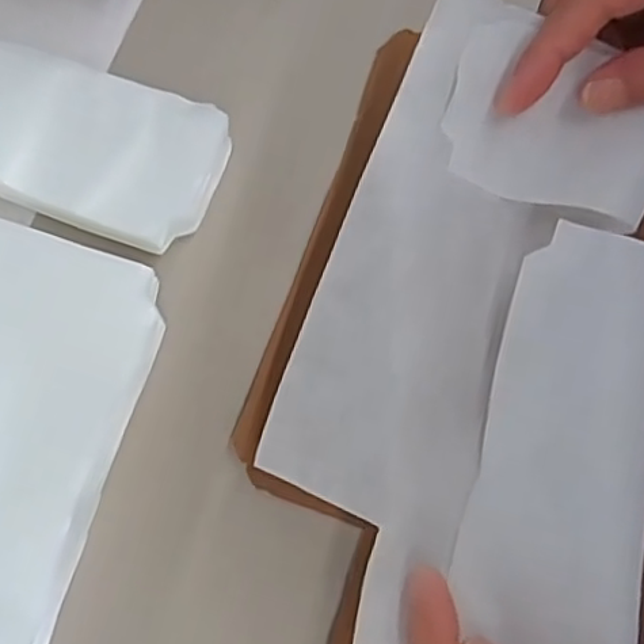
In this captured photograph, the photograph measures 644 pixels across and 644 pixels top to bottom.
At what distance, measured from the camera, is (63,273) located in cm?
26.6

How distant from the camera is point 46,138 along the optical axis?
279 mm

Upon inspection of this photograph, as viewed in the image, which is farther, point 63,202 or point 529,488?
point 63,202

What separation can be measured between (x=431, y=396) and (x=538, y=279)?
0.165 feet

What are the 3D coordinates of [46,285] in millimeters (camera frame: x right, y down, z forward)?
(-99, -13, 265)

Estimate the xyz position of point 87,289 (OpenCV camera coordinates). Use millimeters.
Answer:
(-84, -12, 265)

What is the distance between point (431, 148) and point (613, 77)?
0.063 meters

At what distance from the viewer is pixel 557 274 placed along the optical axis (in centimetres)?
25.4

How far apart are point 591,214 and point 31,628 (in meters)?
0.224

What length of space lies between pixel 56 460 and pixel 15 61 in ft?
0.512

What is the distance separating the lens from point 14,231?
0.872 feet

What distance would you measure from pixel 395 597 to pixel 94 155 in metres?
0.185

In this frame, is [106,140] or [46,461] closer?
[46,461]

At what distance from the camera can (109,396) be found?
0.260 meters

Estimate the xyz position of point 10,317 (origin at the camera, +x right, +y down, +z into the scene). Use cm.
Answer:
(-11.1, -0.2, 26.2)

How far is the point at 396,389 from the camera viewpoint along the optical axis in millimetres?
254

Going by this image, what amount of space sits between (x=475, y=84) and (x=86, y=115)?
0.145 meters

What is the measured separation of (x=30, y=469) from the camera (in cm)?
24.9

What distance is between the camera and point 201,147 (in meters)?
0.281

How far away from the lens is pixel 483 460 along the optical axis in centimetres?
24.9

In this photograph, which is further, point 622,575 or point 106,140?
point 106,140
